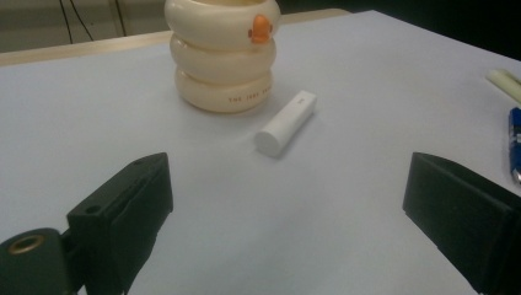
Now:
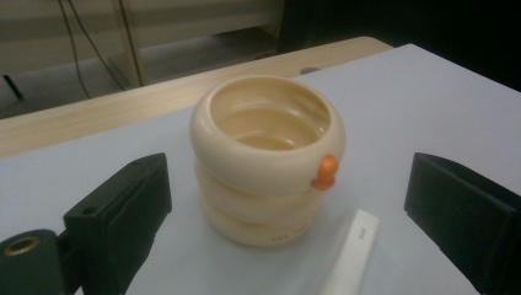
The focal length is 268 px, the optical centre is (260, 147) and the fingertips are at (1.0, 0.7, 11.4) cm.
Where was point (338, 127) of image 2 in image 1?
[272, 5]
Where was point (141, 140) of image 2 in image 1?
[128, 62]
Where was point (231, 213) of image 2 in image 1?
[198, 73]
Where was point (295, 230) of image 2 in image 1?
[247, 95]
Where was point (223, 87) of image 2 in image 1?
out of view
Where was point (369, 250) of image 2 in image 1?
[304, 110]
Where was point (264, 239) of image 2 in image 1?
[223, 99]
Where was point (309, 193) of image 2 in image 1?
[253, 53]
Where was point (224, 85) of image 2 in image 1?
out of view
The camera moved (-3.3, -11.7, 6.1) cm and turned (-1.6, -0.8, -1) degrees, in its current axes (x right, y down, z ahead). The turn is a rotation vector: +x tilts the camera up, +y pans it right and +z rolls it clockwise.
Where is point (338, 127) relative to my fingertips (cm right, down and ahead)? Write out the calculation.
Same point in image 1: (272, 5)
Lens distortion: small
Corrected for the turn = (272, 5) rotated by (1.6, 0.8, 1) degrees = (279, -5)
Shift in y = -5 − 127 = -132 px
Pixels from centre = -5 − 147 = -152 px
Depth = (focal length × move down − pixels from centre × move ahead) / shift = (268 × (-11.7) − (-152) × 6.1) / (-132) = (-3135.6 − (-927.2)) / (-132) = -2208.4 / (-132) = 16.7 cm
Right of the camera = (x − centre x) × depth / focal length = (338 − 260) × 16.7 / 268 = 4.9 cm
Down from the camera = (y − centre y) × depth / focal length = (127 − 147) × 16.7 / 268 = -1.2 cm
Offset = (right, down, depth) − fingertips = (4.9, -1.2, 16.7) − (1.0, 0.7, 11.4) = (3.9, -1.9, 5.3) cm
Would the fingertips close on that exact spot? no
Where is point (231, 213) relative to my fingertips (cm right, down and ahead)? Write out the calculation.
Same point in image 1: (198, 73)
Lens distortion: small
Corrected for the turn = (198, 73) rotated by (1.6, 0.8, 1) degrees = (203, 64)
Shift in y = 64 − 213 = -149 px
Pixels from centre = 64 − 147 = -83 px
Depth = (focal length × move down − pixels from centre × move ahead) / shift = (268 × (-11.7) − (-83) × 6.1) / (-149) = (-3135.6 − (-506.3)) / (-149) = -2629.3 / (-149) = 17.6 cm
Right of the camera = (x − centre x) × depth / focal length = (231 − 260) × 17.6 / 268 = -1.9 cm
Down from the camera = (y − centre y) × depth / focal length = (213 − 147) × 17.6 / 268 = 4.3 cm
Offset = (right, down, depth) − fingertips = (-1.9, 4.3, 17.6) − (1.0, 0.7, 11.4) = (-2.9, 3.6, 6.2) cm
Would the fingertips close on that exact spot? no
